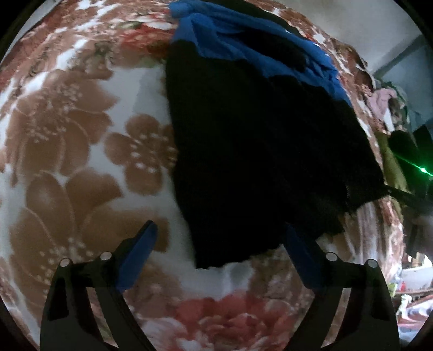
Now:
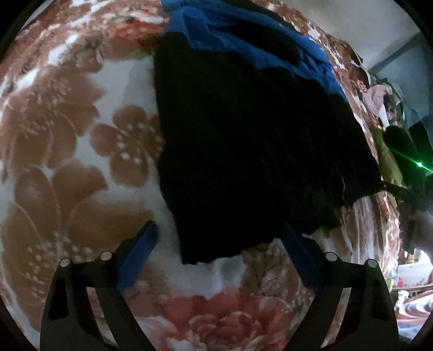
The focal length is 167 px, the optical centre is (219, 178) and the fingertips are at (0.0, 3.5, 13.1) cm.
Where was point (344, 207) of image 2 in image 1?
[347, 213]
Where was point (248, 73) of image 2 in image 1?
[256, 81]
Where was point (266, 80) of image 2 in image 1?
[274, 88]
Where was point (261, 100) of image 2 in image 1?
[270, 110]
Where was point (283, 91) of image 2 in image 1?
[291, 100]
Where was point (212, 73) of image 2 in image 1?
[222, 84]
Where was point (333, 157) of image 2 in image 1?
[337, 164]
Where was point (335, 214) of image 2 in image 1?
[339, 220]
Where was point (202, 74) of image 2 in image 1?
[213, 84]
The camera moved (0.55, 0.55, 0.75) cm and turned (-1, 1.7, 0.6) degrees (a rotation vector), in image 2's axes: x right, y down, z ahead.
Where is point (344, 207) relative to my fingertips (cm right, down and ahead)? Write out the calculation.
Match in image 1: (347, 213)
Lens distortion: too large to triangulate
Estimated depth ≈ 20.5 cm
Right of the camera ≈ 19.6 cm
Down from the camera ≈ 4.6 cm
From the fingertips = (right, down, depth) − fingertips = (19.6, 4.6, 20.5) − (0.0, 3.5, 13.1) = (19.6, 1.1, 7.4) cm
Between the fingers? no
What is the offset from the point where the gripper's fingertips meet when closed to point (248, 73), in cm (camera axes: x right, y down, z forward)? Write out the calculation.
Match in image 1: (256, 81)
Lens distortion: too large to triangulate
Estimated depth ≈ 18.8 cm
Right of the camera ≈ 3.8 cm
Down from the camera ≈ -14.1 cm
From the fingertips = (right, down, depth) − fingertips = (3.8, -14.1, 18.8) − (0.0, 3.5, 13.1) = (3.8, -17.6, 5.7) cm
Between the fingers? no
